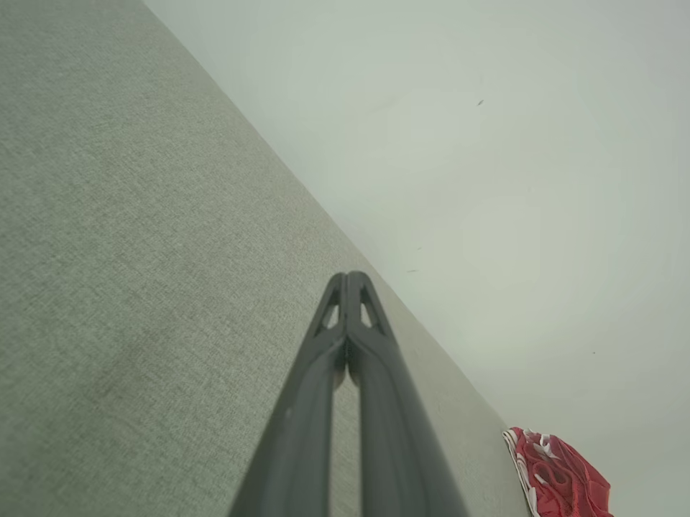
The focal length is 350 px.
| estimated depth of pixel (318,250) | 35 cm |
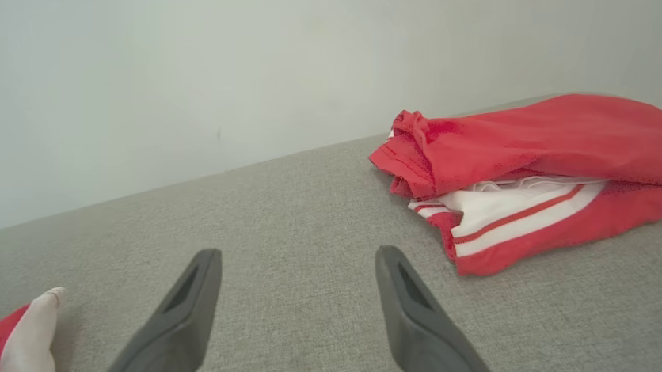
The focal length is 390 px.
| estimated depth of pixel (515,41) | 58 cm |
